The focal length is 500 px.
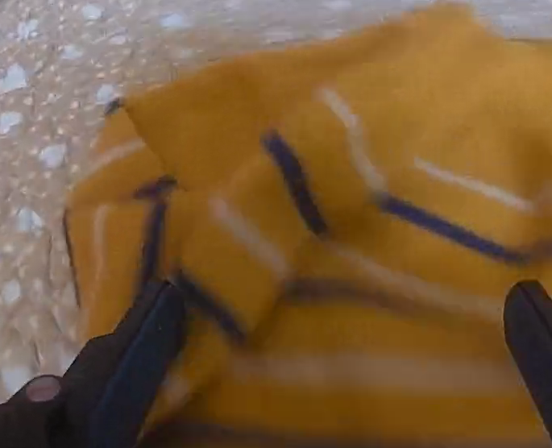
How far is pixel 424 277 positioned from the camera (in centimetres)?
16.9

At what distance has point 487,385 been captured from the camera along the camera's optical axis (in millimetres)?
146

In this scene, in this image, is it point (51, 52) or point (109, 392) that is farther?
point (51, 52)

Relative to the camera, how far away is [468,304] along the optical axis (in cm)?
16.5

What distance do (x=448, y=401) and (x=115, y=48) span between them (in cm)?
21.7

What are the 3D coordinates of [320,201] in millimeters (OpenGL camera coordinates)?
(15, 8, -166)

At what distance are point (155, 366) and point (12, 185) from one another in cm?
13.5

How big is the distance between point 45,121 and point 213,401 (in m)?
0.146

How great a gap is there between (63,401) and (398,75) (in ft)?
0.531

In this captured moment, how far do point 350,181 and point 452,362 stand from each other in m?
0.072

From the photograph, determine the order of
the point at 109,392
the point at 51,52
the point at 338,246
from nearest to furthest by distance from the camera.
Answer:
1. the point at 109,392
2. the point at 338,246
3. the point at 51,52

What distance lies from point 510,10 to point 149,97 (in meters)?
0.227

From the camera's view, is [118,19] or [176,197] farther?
[118,19]

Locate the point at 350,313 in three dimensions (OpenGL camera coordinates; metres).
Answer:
(0.025, -0.030, -0.164)

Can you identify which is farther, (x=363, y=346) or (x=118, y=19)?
(x=118, y=19)

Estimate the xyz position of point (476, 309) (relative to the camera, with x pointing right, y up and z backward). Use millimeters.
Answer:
(69, -32, -163)

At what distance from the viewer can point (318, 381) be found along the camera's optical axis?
15.2cm

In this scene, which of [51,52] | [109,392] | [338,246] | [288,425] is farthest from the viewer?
[51,52]

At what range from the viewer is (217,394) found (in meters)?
0.149

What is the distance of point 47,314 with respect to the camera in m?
0.169

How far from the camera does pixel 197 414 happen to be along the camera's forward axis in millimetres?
146

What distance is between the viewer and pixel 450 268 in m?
0.171

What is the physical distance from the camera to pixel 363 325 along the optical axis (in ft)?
0.531
